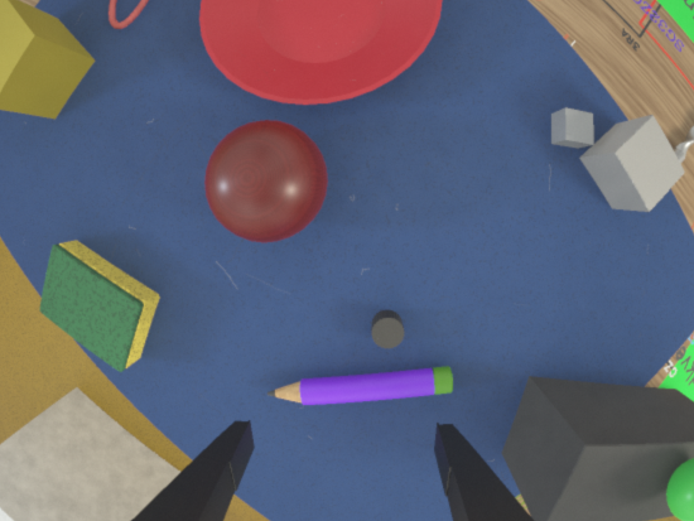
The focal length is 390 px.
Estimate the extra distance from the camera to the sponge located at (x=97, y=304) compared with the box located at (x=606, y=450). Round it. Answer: Approximately 7 centimeters
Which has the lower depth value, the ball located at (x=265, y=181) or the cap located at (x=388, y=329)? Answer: The ball
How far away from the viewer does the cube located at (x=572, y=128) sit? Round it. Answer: Approximately 20 centimeters
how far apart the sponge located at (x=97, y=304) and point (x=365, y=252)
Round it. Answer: Approximately 19 centimeters
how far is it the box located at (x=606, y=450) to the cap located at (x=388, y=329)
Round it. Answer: Approximately 15 centimeters
